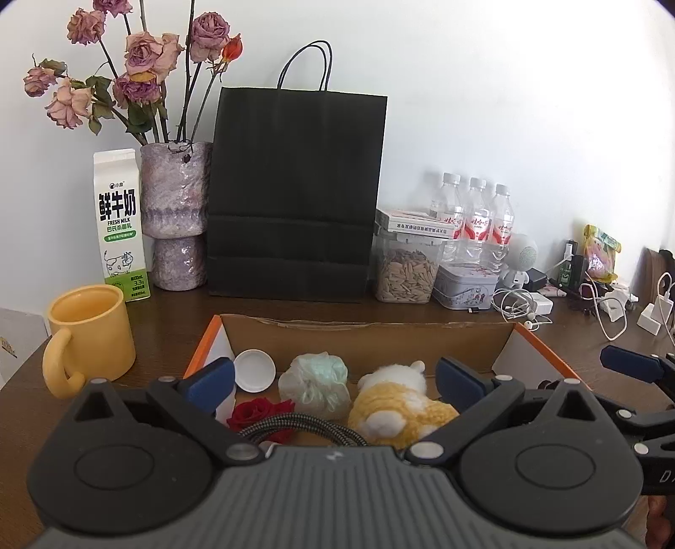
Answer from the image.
Q1. Which would the camera see as farther away: the spot at pixel x=456, y=40 or the spot at pixel x=584, y=312?
A1. The spot at pixel x=584, y=312.

Q2. Which would the camera see as farther away: the spot at pixel x=452, y=320 or the spot at pixel x=446, y=436?
A2. The spot at pixel x=452, y=320.

Q3. In this picture, how far from the camera is the spot at pixel x=575, y=357? In inches, please.
A3. About 15.0 inches.

